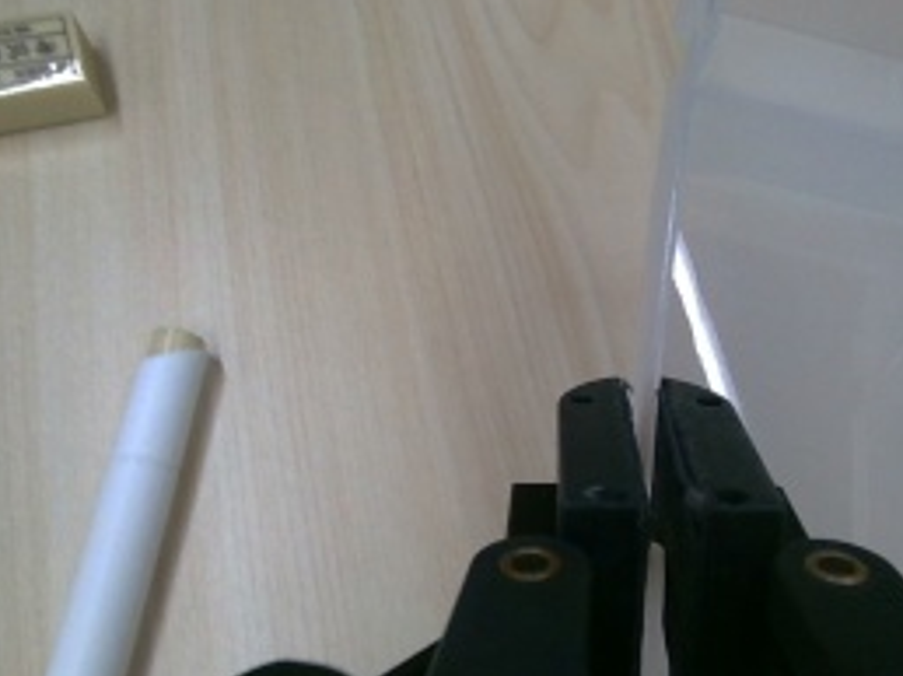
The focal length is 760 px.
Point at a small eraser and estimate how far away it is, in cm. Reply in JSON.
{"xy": [15, 75], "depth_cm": 17.1}
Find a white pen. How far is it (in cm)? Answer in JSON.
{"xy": [120, 579], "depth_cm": 14.1}
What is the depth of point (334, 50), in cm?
20.1
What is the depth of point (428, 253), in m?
0.184
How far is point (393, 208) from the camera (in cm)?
18.7
